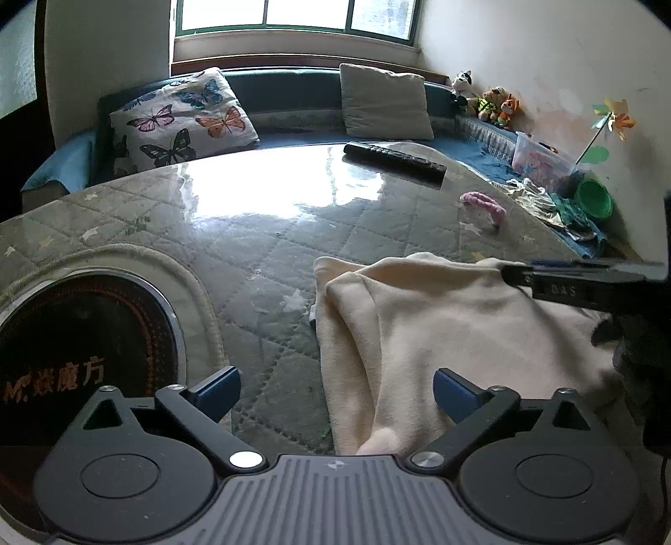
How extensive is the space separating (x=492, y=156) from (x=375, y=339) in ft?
6.459

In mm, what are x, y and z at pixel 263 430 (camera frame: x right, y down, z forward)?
(-41, 75, 158)

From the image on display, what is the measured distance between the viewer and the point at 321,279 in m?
0.225

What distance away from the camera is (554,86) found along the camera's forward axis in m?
1.228

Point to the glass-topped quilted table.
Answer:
(269,259)

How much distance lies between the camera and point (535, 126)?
149.0 centimetres

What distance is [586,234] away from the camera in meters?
1.082

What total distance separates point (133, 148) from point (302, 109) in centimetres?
95.5

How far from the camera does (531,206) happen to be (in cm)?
117.1

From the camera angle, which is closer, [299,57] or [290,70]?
[290,70]

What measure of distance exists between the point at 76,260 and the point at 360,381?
299 mm

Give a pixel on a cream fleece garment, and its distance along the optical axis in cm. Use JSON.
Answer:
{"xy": [440, 336], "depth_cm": 18.9}

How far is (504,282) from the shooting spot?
0.787 ft

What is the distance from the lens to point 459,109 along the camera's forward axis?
1.822m

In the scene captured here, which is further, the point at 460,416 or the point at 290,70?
the point at 290,70

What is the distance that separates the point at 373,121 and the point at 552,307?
171.6 cm

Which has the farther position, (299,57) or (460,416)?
(299,57)

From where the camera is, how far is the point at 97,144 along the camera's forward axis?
1043 millimetres

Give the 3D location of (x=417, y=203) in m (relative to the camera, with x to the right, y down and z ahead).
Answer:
(0.098, -0.115, 0.368)
